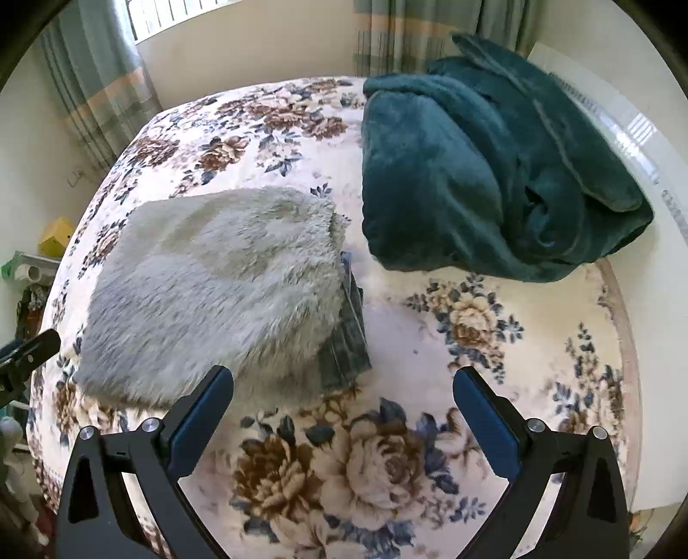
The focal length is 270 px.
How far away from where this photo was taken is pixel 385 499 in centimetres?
26.4

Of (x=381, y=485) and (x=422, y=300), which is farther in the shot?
(x=422, y=300)

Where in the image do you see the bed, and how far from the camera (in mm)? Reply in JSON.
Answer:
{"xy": [452, 344], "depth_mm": 359}

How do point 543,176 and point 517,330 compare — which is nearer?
point 543,176

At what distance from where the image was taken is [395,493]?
0.27m

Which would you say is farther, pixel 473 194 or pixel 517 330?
pixel 517 330

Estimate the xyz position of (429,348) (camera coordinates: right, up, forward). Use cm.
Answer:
(13.1, -7.3, 35.6)

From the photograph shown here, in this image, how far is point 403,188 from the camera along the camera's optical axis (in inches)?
11.05

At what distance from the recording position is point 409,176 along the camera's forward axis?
27.2 cm

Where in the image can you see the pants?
(347, 347)

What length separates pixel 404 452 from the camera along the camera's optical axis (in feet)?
0.96

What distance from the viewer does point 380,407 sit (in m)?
0.32

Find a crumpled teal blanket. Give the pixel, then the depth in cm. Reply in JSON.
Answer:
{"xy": [473, 172], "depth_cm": 26.2}

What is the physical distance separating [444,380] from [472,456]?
0.407ft

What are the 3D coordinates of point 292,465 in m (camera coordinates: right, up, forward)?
(-0.056, -0.212, 0.281)

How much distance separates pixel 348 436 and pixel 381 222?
0.27 metres

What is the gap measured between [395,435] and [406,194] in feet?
0.98

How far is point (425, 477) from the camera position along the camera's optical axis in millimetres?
277

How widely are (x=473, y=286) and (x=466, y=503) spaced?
34.4 centimetres

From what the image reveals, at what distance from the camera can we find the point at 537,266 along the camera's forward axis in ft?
1.13
